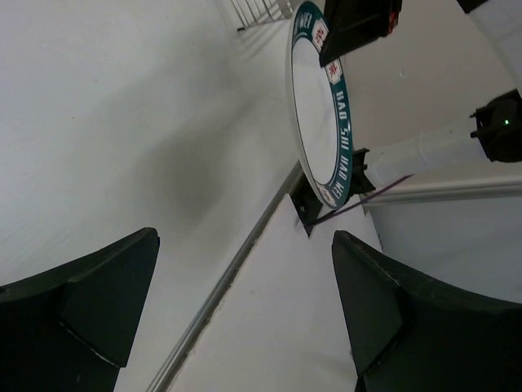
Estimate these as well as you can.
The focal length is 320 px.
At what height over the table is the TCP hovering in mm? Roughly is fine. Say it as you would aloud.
Two hundred thirty-five millimetres.
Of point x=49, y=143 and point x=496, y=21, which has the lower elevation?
Point x=49, y=143.
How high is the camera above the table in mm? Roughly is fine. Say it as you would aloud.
Three hundred twenty-eight millimetres.
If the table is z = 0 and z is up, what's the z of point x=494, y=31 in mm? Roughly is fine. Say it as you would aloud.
Three hundred fifty-two millimetres.
